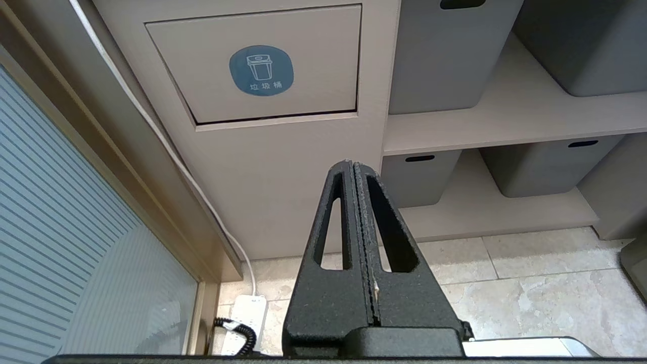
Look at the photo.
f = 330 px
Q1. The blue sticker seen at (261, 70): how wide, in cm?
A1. 9.8 centimeters

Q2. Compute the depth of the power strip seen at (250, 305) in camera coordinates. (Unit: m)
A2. 0.930 meters

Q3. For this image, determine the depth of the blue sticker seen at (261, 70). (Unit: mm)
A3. 523 millimeters

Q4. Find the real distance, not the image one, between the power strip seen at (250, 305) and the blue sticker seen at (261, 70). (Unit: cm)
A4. 67.3 centimeters

